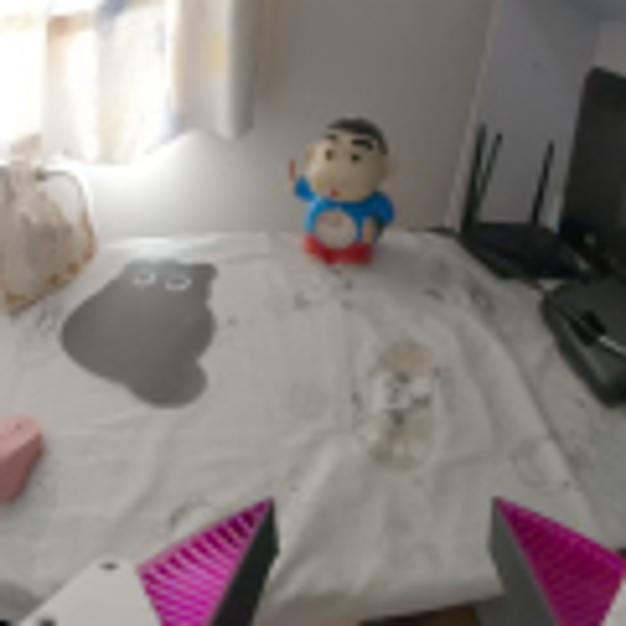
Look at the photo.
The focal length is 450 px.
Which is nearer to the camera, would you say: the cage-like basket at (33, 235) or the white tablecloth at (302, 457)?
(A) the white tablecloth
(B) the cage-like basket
(A)
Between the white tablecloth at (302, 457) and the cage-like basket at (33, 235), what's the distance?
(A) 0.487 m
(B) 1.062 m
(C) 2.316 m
(A)
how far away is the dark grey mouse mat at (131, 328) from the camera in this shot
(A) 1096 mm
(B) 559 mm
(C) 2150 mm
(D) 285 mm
(B)
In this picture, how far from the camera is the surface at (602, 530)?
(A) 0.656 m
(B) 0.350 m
(B)
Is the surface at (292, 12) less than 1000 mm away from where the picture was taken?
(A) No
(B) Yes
(B)
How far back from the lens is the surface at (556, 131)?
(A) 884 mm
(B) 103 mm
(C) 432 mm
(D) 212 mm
(A)
